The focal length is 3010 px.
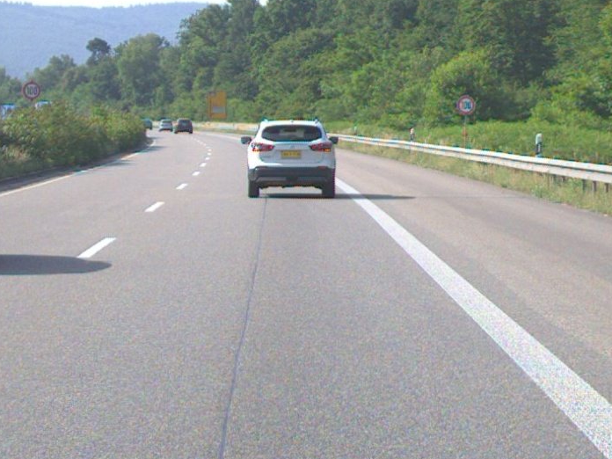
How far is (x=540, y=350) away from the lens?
2067cm

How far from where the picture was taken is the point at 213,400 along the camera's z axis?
1689cm

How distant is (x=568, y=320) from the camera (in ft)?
78.7

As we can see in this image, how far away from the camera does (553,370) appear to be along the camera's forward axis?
19000 mm

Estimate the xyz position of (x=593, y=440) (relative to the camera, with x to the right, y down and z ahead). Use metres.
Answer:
(1.42, 1.03, 14.86)

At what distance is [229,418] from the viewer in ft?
51.6

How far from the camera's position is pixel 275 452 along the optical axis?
14202 millimetres

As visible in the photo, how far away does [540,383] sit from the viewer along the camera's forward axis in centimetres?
1790

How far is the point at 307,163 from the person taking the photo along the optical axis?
59866 mm

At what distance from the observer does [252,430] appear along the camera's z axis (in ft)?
49.8
